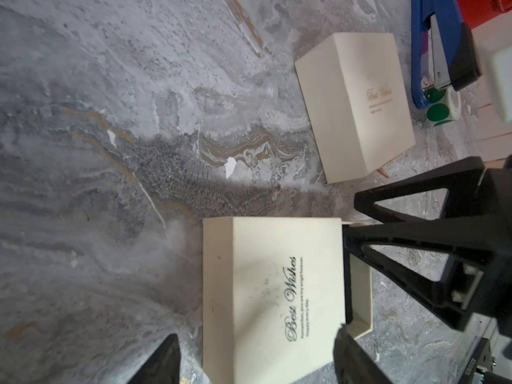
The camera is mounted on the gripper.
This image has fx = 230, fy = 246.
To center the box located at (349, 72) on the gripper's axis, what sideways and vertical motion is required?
Right by 6.3 centimetres, up by 9.4 centimetres.

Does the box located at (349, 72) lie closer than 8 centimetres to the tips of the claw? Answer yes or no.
No.

